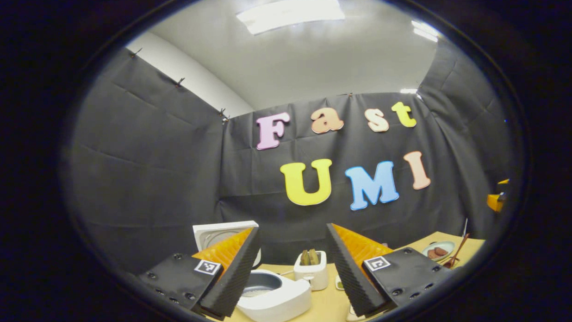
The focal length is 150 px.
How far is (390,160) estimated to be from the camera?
2.702 ft

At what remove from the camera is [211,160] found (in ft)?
3.759

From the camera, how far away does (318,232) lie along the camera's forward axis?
830 mm

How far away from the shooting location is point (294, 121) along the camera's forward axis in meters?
1.168

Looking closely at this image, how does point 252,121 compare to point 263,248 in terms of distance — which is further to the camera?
point 252,121

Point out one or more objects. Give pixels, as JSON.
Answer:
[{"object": "table", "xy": [327, 308]}]

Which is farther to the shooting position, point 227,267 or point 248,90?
point 248,90

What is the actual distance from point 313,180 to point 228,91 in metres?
2.631

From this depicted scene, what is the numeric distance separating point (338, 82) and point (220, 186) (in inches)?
105.36

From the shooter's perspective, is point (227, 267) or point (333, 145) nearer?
point (227, 267)

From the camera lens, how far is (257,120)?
1.293 meters

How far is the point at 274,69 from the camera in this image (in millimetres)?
2154

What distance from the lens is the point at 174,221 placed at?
0.657 meters

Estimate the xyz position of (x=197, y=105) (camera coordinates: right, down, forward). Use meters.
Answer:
(-0.800, -0.563, 1.071)

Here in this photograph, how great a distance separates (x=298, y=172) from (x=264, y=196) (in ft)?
1.013

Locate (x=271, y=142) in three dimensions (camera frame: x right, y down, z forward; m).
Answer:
(-0.112, -0.162, 1.153)

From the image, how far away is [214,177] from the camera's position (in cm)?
112.4

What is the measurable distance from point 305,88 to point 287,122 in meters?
1.864
